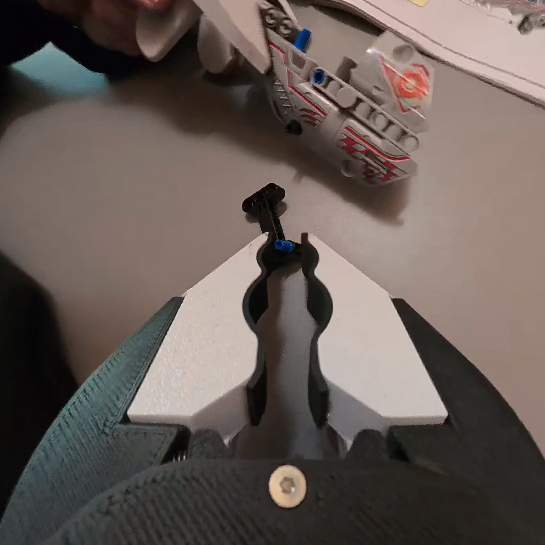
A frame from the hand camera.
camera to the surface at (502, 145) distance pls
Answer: 6.0 inches
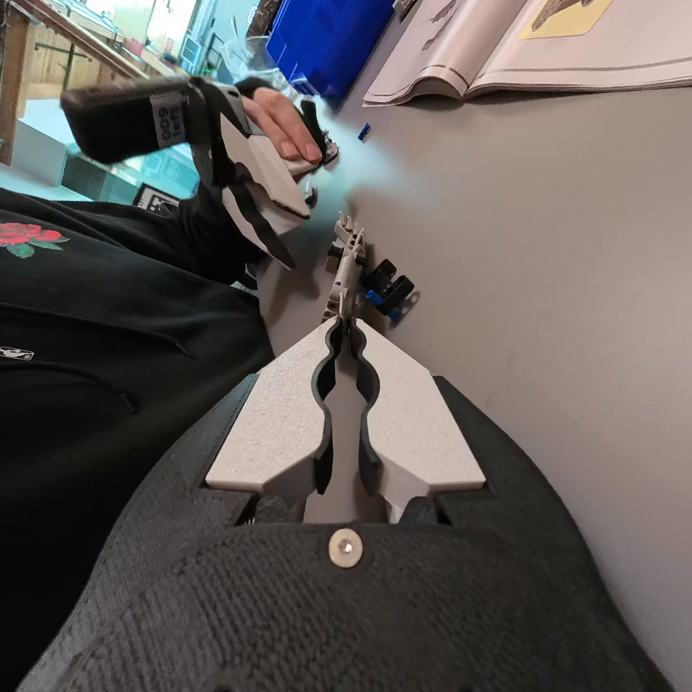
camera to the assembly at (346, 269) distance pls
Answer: 6.4 inches
